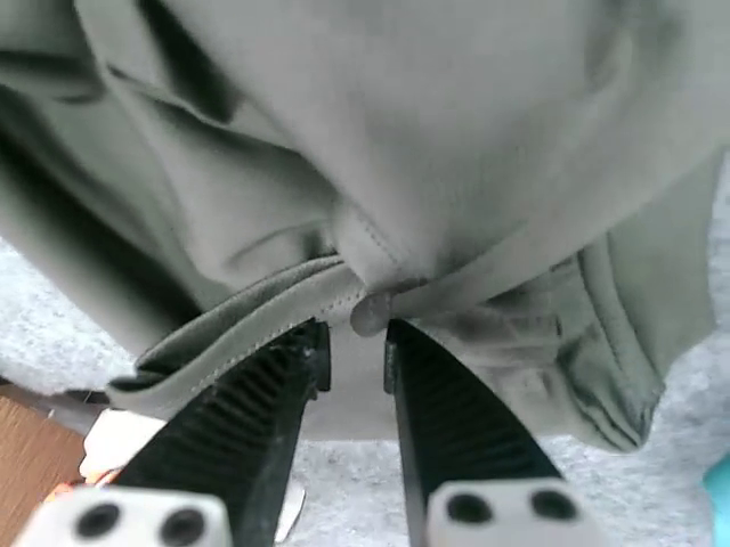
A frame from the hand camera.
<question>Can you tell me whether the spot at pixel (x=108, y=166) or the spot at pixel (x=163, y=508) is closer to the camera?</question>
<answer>spot at pixel (x=163, y=508)</answer>
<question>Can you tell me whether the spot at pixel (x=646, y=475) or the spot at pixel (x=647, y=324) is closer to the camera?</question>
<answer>spot at pixel (x=647, y=324)</answer>
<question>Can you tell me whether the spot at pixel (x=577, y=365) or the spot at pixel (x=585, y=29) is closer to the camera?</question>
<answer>spot at pixel (x=585, y=29)</answer>
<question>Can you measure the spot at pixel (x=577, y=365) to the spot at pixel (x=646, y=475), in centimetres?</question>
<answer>8.7</answer>
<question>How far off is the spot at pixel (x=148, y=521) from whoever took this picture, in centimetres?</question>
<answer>7.2</answer>
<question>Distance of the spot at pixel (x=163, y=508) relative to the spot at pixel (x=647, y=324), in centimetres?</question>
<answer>11.5</answer>
